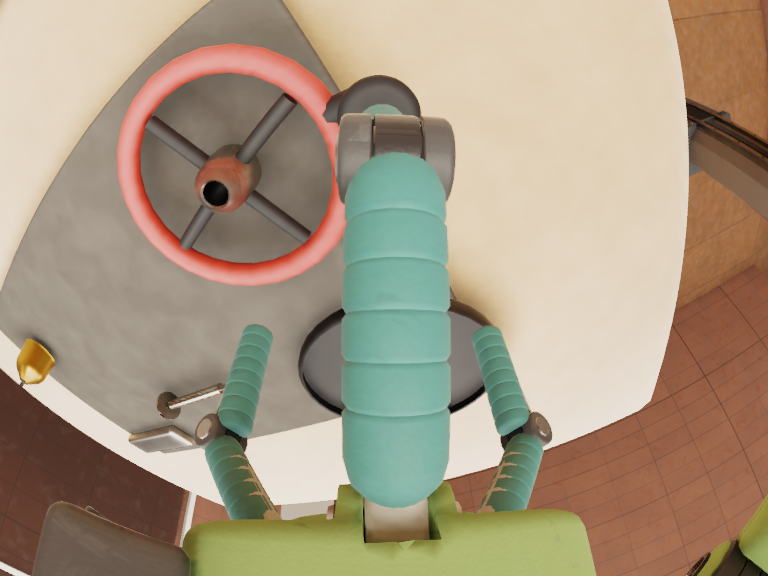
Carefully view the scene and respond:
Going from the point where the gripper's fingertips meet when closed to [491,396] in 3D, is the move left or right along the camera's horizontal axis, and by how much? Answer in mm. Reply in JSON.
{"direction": "right", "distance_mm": 44}

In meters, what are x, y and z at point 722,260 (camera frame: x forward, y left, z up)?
(1.750, -2.514, 0.204)

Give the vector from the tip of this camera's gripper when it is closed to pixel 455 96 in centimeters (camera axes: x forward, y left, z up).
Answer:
(6.6, -4.8, 11.8)

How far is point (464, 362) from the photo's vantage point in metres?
0.340

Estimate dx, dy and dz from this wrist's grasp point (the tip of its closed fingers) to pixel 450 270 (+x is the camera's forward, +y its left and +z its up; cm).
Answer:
(15.7, -5.8, 1.2)

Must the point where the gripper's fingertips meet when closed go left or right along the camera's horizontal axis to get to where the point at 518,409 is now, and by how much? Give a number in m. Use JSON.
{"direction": "right", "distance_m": 0.052}

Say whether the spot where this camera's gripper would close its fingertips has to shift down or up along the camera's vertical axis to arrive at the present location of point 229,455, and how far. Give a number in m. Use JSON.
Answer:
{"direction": "down", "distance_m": 0.056}

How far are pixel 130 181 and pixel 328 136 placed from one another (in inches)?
5.15

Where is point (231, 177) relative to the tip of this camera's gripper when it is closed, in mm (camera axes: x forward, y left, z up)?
(39, 78, 57)

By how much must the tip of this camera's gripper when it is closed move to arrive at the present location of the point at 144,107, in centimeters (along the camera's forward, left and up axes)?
(1.5, 13.0, 9.8)

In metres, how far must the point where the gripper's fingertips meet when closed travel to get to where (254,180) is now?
0.110

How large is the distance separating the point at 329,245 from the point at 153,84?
0.144 m

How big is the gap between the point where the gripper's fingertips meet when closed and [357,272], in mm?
90

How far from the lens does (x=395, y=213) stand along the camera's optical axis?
0.040 m

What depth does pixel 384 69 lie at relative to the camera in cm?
18.5

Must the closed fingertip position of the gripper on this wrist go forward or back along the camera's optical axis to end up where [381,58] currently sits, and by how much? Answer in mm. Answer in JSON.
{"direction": "forward", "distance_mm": 49}

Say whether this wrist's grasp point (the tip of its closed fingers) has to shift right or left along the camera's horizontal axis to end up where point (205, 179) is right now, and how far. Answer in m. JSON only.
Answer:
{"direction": "left", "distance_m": 0.093}

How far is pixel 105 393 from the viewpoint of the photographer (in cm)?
38.9

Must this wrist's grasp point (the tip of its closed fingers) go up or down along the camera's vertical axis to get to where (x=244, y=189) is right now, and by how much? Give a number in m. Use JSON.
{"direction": "up", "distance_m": 0.052}

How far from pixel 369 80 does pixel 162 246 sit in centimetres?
18.6
